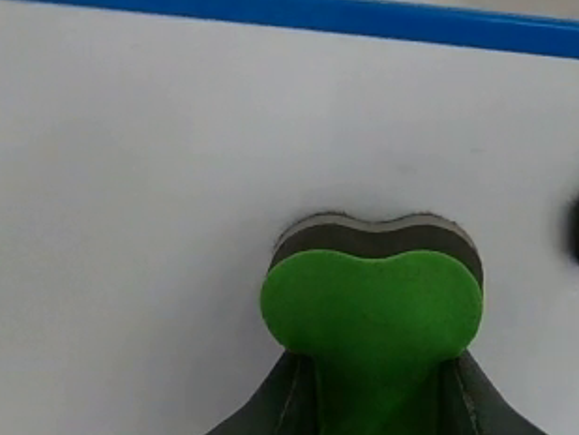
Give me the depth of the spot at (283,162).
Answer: Approx. 133 mm.
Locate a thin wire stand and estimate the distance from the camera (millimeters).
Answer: I can't spot any thin wire stand.
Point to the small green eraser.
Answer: (371,308)
